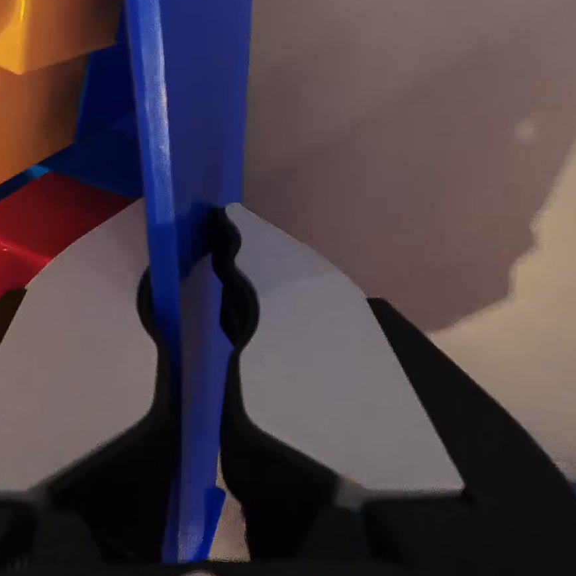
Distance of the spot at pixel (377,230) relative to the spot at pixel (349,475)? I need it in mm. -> About 151 mm apart.
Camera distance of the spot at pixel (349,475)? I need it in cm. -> It's roughly 7.0 cm from the lens.
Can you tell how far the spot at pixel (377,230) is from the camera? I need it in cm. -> That's 21.2 cm.
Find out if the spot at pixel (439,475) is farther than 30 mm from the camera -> yes
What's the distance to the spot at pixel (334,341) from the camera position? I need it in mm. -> The depth is 89 mm.
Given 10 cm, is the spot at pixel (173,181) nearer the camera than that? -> yes
